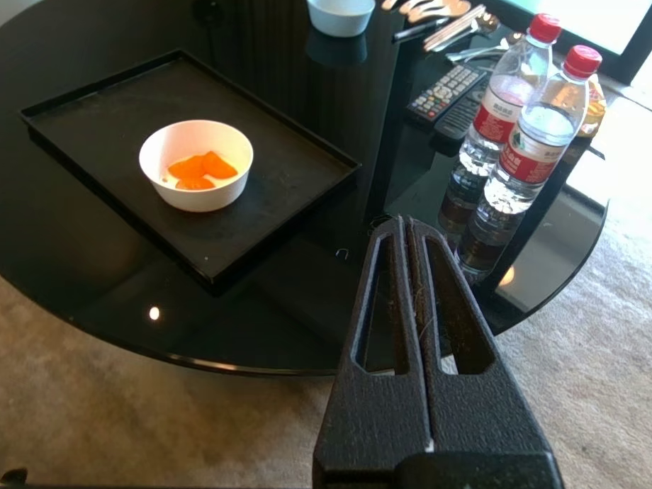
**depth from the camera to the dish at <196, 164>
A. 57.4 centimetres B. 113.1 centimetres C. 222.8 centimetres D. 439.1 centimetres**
A. 57.4 centimetres

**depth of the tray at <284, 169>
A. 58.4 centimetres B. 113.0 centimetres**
A. 58.4 centimetres

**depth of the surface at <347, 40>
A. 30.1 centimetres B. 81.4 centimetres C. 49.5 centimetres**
B. 81.4 centimetres

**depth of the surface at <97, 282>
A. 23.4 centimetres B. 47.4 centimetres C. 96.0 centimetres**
B. 47.4 centimetres

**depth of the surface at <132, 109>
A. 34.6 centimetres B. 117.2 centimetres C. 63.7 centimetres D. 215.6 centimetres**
C. 63.7 centimetres

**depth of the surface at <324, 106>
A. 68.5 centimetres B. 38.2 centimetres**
A. 68.5 centimetres

